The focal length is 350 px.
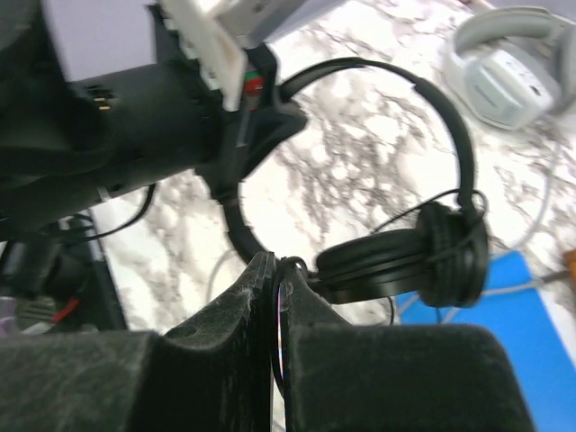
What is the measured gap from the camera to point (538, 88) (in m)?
0.41

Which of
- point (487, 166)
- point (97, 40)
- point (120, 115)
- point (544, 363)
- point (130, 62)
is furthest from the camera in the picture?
point (130, 62)

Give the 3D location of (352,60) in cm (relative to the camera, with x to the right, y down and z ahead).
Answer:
(3.5, -9.0, 20.1)

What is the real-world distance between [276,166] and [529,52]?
0.42 m

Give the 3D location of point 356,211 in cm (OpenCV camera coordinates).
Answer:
(9.0, -1.0, 48.4)

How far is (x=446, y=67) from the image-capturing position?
515mm

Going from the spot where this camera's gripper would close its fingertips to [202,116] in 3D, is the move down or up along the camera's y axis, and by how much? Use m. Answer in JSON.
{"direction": "up", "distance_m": 0.069}

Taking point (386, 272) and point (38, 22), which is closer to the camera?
point (38, 22)

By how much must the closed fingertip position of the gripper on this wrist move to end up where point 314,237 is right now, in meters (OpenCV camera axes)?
(0.038, 0.006, 0.331)

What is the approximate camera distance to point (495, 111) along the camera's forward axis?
45.4 centimetres

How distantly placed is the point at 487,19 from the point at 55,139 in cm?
61.2

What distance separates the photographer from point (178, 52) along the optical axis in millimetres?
166

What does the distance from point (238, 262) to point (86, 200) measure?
0.33 m

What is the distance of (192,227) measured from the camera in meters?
0.52

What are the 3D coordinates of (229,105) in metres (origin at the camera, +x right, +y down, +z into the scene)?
(-0.027, -0.050, 0.156)

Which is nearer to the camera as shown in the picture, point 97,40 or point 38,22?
point 38,22

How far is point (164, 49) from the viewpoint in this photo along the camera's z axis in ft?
0.58

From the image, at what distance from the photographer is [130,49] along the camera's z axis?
1.880 ft

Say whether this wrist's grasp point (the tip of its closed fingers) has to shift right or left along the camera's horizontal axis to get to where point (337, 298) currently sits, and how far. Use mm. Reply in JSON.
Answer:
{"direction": "right", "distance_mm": 34}

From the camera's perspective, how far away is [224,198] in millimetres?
217

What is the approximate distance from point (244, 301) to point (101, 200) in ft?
0.36

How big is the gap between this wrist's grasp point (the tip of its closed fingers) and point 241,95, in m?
0.07

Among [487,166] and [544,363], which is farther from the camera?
[487,166]

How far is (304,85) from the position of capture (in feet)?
0.72

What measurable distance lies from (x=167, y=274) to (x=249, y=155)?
1.058 ft

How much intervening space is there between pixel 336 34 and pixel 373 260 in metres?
0.53

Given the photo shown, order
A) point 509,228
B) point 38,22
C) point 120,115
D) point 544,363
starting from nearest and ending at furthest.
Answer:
1. point 38,22
2. point 120,115
3. point 544,363
4. point 509,228
